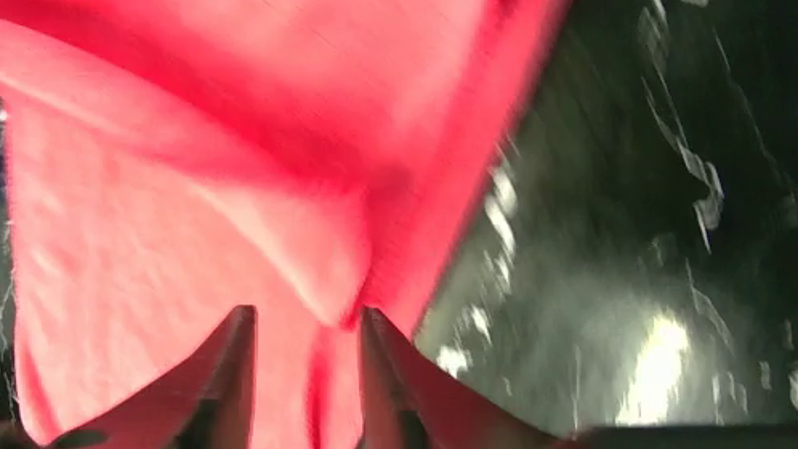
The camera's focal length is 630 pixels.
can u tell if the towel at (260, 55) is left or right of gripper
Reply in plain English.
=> I'm going with left.
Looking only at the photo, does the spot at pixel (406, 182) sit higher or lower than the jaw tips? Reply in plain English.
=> In the photo, the spot at pixel (406, 182) appears higher than the jaw tips.
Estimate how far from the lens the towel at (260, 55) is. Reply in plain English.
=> It's roughly 22.7 cm from the lens.
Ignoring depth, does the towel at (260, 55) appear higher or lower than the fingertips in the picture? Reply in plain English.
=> The towel at (260, 55) is higher in the picture.
